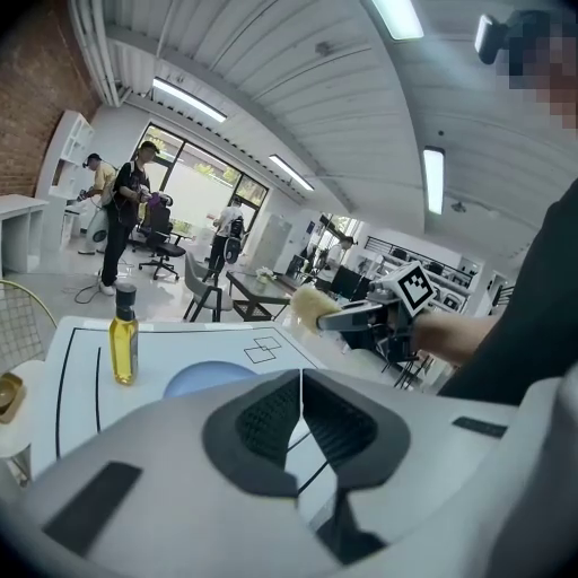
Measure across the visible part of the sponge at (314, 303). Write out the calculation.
Actual size: about 6.0 cm
Edge pixels: (299, 319), (324, 294)
Size in the image = sqrt((324 - 299)^2 + (319 - 294)^2) = 35 px
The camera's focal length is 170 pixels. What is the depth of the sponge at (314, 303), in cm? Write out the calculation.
Distance = focal length * actual size / size in the image = 170 * 6.0 / 35 = 29.1 cm
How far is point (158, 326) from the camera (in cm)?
42.0
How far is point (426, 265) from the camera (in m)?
2.75
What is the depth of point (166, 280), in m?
2.19
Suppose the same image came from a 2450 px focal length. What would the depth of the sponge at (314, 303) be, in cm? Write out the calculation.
Distance = focal length * actual size / size in the image = 2450 * 6.0 / 35 = 420.0 cm
